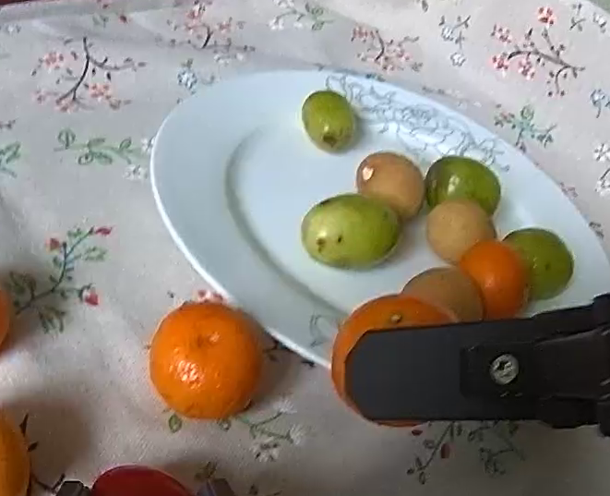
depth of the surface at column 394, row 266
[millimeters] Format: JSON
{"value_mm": 264}
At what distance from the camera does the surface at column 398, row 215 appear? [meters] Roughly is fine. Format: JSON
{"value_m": 0.27}
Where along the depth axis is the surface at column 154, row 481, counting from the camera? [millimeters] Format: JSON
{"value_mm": 145}
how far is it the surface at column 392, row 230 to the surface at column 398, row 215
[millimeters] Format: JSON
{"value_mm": 27}
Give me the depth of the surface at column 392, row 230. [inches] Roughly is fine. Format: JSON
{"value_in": 10}
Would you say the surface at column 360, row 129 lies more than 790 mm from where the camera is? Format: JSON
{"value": false}
